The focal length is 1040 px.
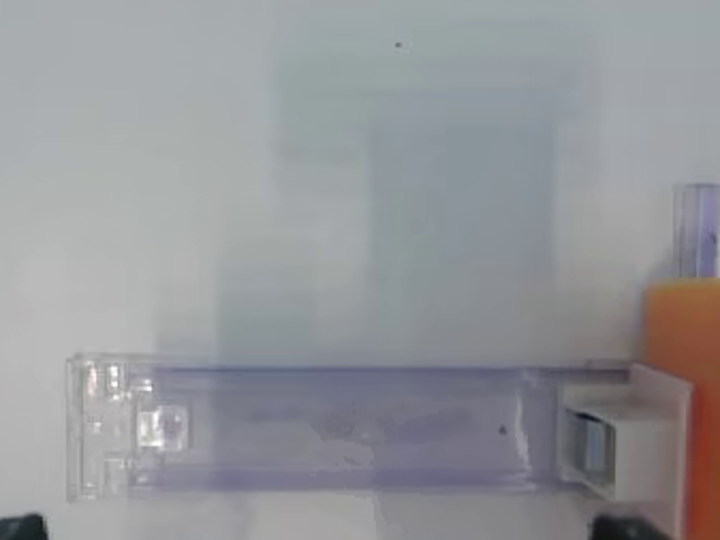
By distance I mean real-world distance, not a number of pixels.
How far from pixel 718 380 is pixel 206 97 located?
0.15 meters

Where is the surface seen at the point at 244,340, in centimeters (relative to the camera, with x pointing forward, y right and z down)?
(28.1, -3.1, 1.9)

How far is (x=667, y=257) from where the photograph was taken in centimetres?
29.1

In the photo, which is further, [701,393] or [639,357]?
[639,357]

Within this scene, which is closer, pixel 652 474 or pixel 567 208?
pixel 652 474

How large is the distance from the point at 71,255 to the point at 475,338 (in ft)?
0.36

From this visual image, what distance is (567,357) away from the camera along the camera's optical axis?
0.29 m

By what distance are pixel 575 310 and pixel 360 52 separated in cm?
9.1

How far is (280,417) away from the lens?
11.12 inches

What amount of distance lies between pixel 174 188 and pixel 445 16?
3.36 inches

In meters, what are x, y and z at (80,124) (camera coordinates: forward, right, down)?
(0.274, -0.074, -0.038)

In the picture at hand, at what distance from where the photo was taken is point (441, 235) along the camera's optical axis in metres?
0.28

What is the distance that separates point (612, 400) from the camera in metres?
0.28

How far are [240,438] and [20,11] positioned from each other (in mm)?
126

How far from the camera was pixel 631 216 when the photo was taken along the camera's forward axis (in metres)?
0.29

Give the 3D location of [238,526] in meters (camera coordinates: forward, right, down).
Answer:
(0.283, -0.033, 0.070)

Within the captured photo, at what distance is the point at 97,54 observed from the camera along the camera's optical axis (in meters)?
0.27

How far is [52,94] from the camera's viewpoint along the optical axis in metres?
0.27

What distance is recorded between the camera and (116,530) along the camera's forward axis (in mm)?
279

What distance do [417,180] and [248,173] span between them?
4.5cm

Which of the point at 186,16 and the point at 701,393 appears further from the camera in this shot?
the point at 186,16
